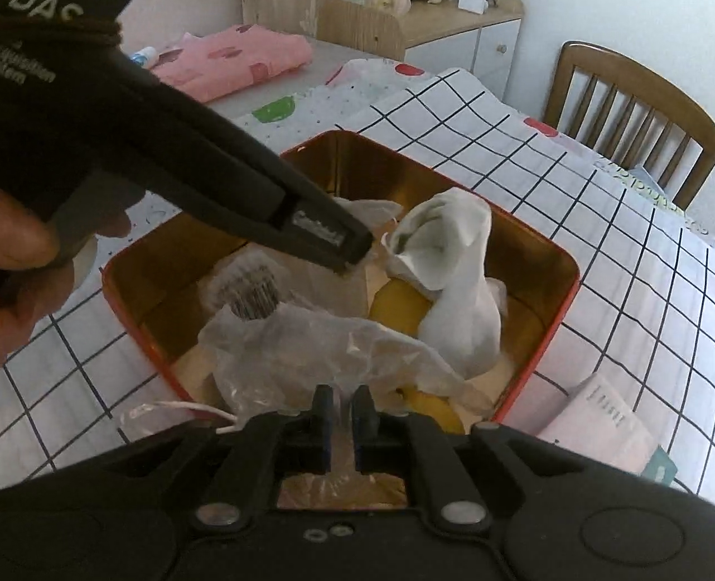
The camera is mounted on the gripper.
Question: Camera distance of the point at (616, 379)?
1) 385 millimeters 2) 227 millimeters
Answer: 2

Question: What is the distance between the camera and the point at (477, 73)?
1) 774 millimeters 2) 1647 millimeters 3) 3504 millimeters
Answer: 1

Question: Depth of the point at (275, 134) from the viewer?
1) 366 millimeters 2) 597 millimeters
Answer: 1

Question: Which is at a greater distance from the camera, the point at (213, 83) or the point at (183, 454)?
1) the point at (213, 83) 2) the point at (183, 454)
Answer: 1

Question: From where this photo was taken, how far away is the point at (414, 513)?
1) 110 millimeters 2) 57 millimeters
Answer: 2

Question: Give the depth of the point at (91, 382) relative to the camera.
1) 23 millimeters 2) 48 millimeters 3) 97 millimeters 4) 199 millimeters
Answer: 4

